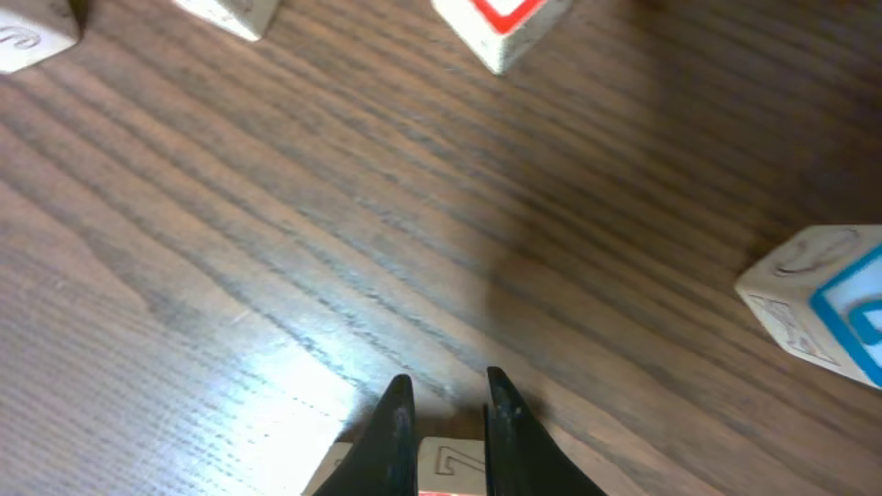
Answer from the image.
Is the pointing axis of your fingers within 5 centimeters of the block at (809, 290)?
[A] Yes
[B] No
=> B
